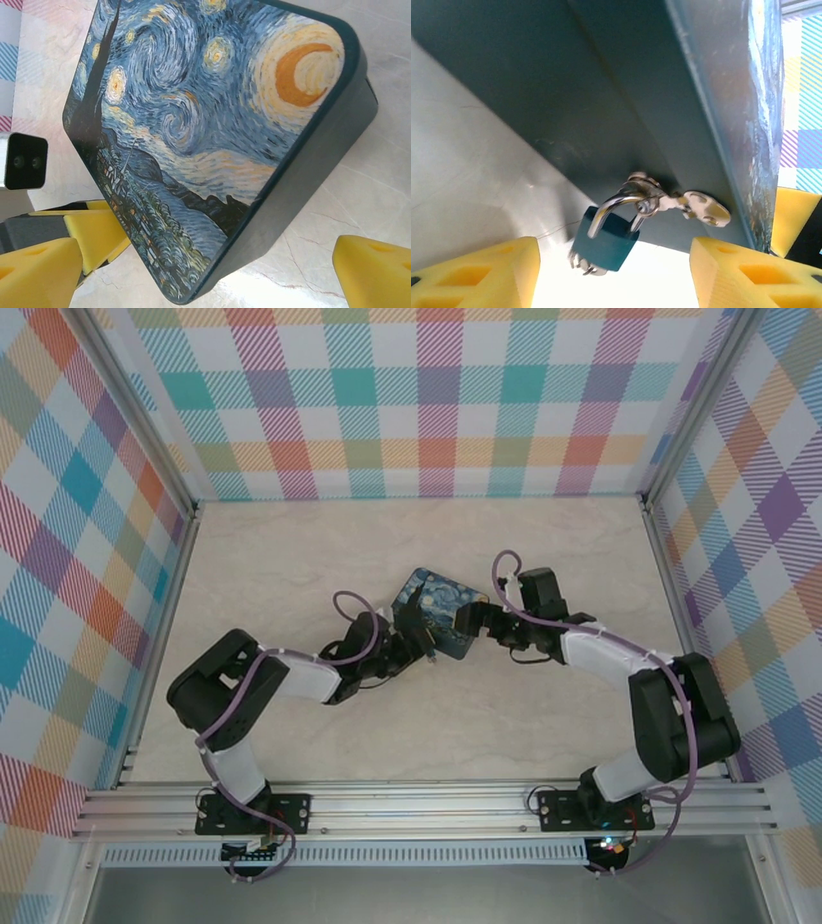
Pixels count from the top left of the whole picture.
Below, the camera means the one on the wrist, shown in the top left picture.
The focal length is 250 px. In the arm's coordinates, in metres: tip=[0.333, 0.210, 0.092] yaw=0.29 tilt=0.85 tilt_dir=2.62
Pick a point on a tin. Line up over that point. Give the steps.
Tin: pixel (212, 128)
Where the gripper would land: (218, 245)
Gap right in the picture ≈ -0.001 m
Gap up in the picture ≈ 0.046 m
Picture right, in the arm's axes = (cos(yaw), sin(yaw)) = (cos(0.29), sin(0.29)) = (0.958, 0.286)
Picture up, in the arm's axes = (-sin(yaw), cos(yaw)) = (-0.286, 0.958)
Move = gap right × picture right + gap up × picture up = -0.001 × (0.958, 0.286) + 0.046 × (-0.286, 0.958) = (-0.014, 0.044) m
New position = tip + move = (0.333, 0.210) + (-0.014, 0.044) = (0.319, 0.254) m
Length of the move = √((-0.014)² + 0.044²) = 0.046 m
Lined up before moving (within 0.02 m)? 0.046 ≥ 0.02, so no
